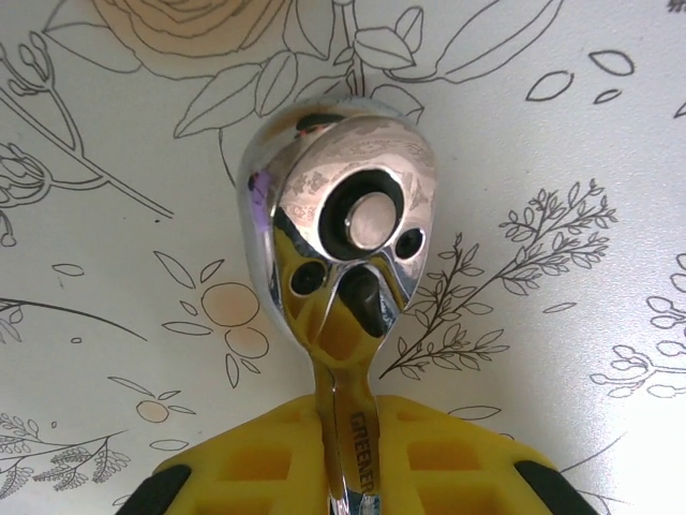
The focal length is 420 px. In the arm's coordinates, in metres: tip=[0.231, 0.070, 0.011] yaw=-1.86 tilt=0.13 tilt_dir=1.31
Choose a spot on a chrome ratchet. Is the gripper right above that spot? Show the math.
Chrome ratchet: pixel (338, 236)
Going straight down, the gripper lands at: (351, 416)
Gap right in the image ≈ 0.000 m
Gap up in the image ≈ 0.049 m
Image right, in the arm's axes = (cos(yaw), sin(yaw)) = (cos(-1.86), sin(-1.86)) = (-0.285, -0.958)
Image up, in the arm's axes = (-sin(yaw), cos(yaw)) = (0.958, -0.285)
Move = gap right × image right + gap up × image up = 0.000 × (-0.285, -0.958) + 0.049 × (0.958, -0.285) = (0.047, -0.014) m
Goal = tip + move = (0.231, 0.070) + (0.047, -0.014) = (0.278, 0.056) m
Distance to move = √(0.047² + (-0.014)²) = 0.049 m
Lined up (within 0.02 m)? 0.049 ≥ 0.02, so no
